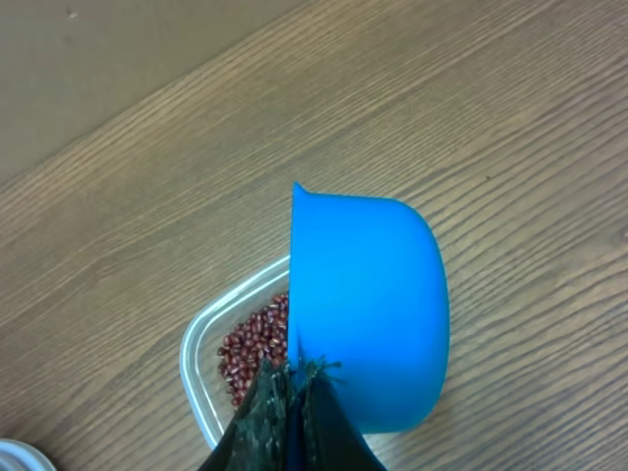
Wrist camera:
Of the two, the surface at (161, 386) and the surface at (46, 119), the one nearest the camera is the surface at (161, 386).
Of the two, the surface at (429, 428) and the surface at (249, 72), the one nearest the camera is the surface at (429, 428).
The depth of the surface at (614, 204) is 333 mm.
The real-world distance between the surface at (249, 72) and the surface at (121, 298) is approximately 262 mm.
The surface at (83, 403) appears at a camera distance of 355 mm.
Straight-line distance, the surface at (429, 428) to the surface at (614, 204): 223 mm.
Relative to the camera, the surface at (121, 298) sits at a depth of 382 mm.
